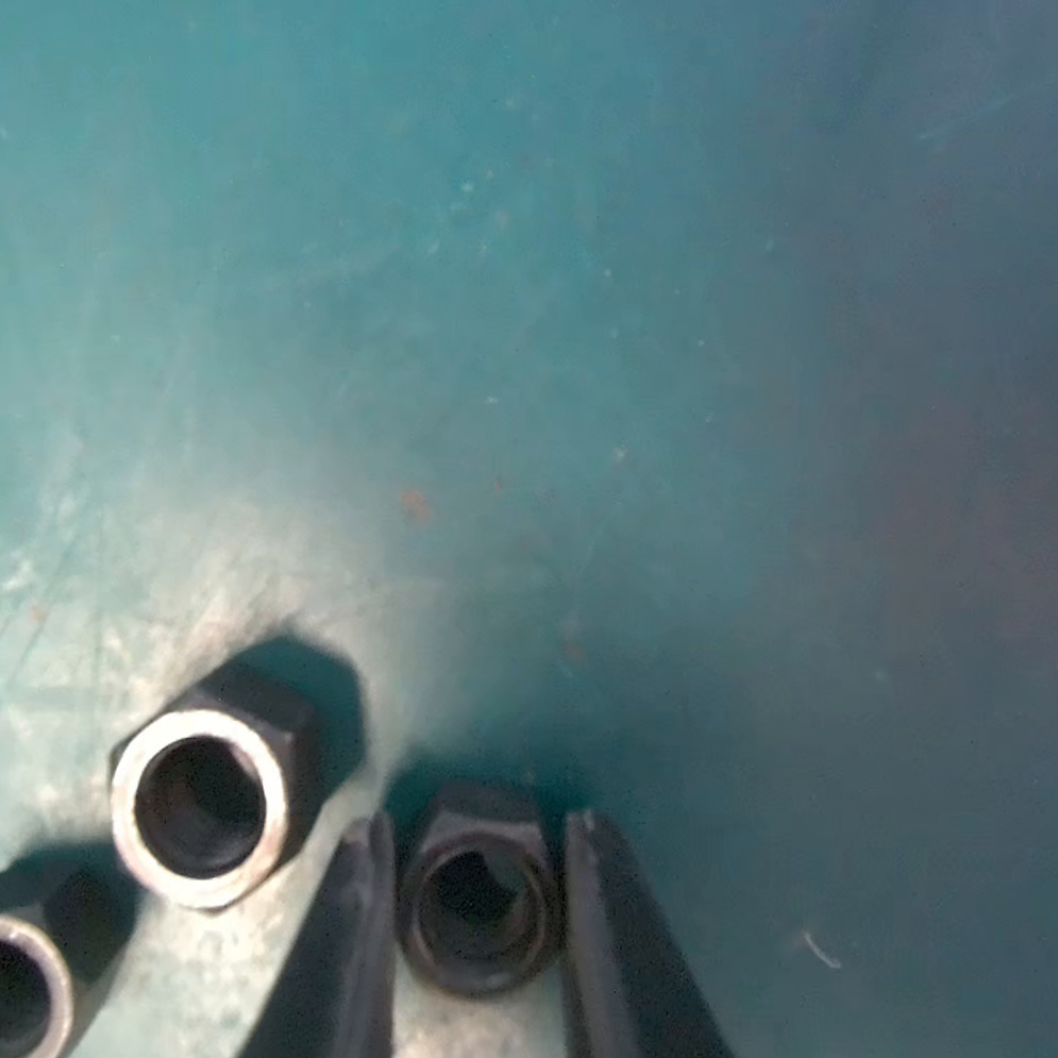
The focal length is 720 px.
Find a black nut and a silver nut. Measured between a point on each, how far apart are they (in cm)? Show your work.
Black nut: pixel (483, 904), depth ≈ 9.5 cm
Silver nut: pixel (220, 771), depth ≈ 9.8 cm
Gap in the image plane ≈ 3.9 cm
Depth gap = 9.8 - 9.5 = 0.3 cm
Total distance = √(gap in the image plane² + depth gap²) = √(3.9² + 0.3²) = 3.9 cm
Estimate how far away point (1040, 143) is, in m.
0.094
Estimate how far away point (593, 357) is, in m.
0.097
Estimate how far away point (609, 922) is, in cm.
7.3
